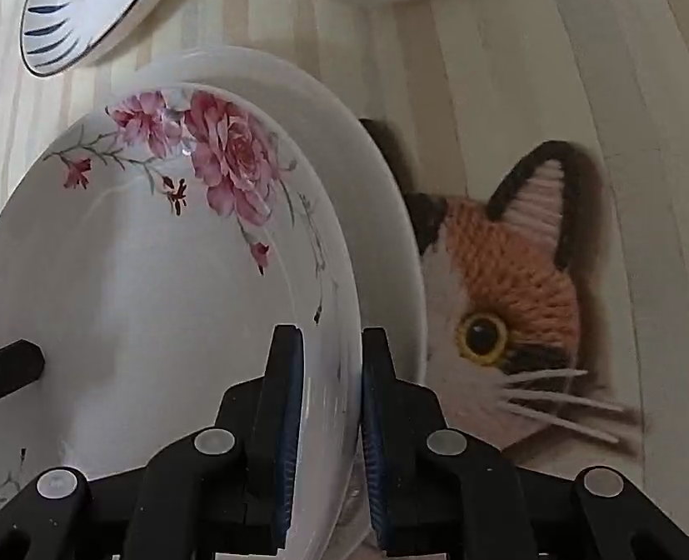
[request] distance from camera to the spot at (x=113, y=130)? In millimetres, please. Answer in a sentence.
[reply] From where the picture was taken, the spot at (x=113, y=130) is about 167 millimetres away.
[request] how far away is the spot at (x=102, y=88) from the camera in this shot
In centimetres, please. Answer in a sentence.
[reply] The range from the camera to the spot at (x=102, y=88) is 25.8 centimetres.
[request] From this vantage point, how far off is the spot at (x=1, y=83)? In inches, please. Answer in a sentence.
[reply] The spot at (x=1, y=83) sits 13.5 inches from the camera.
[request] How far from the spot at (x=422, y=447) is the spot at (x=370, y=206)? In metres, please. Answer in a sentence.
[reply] Measured in 3D, the distance from the spot at (x=370, y=206) to the spot at (x=422, y=447) is 0.065 metres.
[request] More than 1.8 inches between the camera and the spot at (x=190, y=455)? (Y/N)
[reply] Y
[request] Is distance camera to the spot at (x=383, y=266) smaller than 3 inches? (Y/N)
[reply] N
